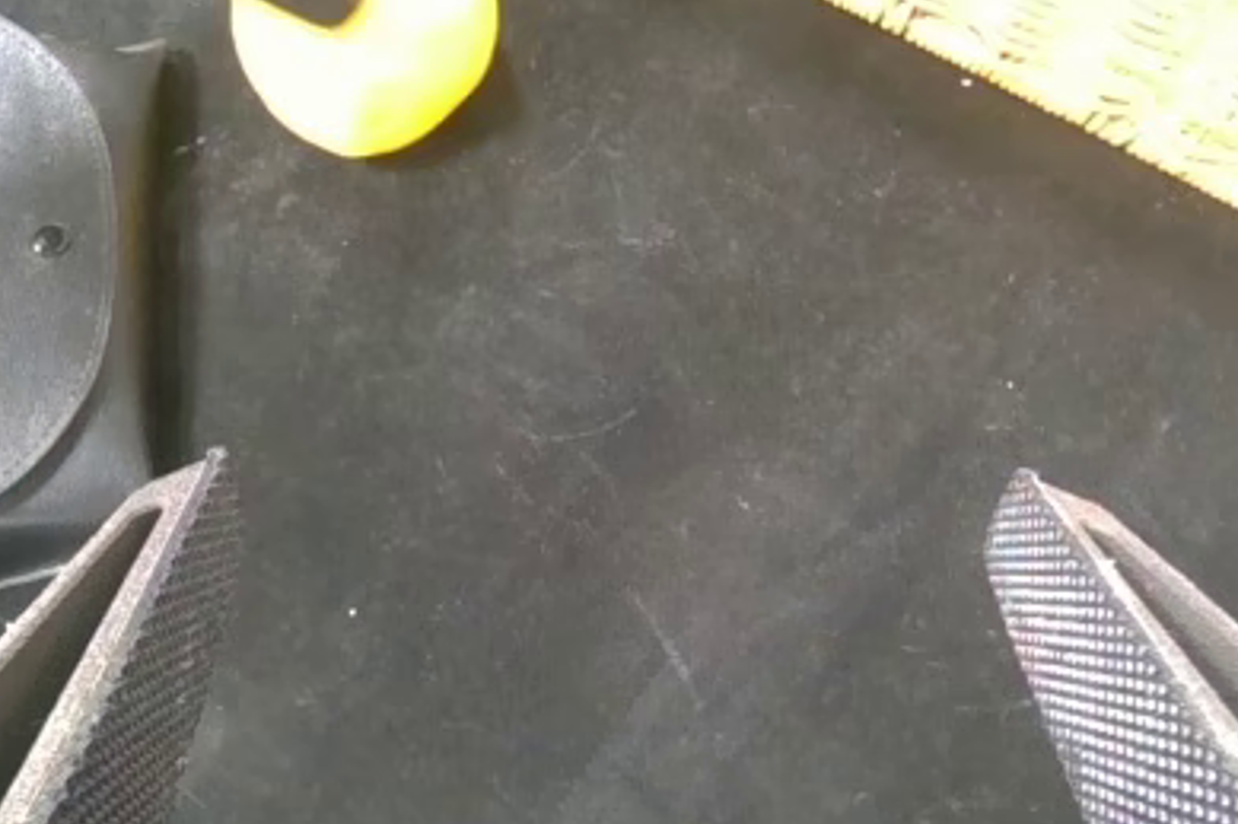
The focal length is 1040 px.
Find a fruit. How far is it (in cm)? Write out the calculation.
Position in the image: (361, 33)
Edges: (240, 63), (491, 63)
Size in pixels = 491 - 240 = 251 px
Physical size ≈ 6.9 cm
Distance = focal length · physical size / size in pixels = 1040 · 6.9 / 251 = 28.6 cm
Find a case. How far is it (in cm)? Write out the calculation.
Position in the image: (4, 287)
Edges: (4, 586), (42, 40)
Size in pixels = √((42 - 4)² + (586 - 40)²) = 547 px
Physical size ≈ 15.7 cm
Distance = focal length · physical size / size in pixels = 1040 · 15.7 / 547 = 29.9 cm
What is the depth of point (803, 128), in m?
0.291
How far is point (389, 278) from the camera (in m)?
0.296
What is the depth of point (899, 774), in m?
0.250
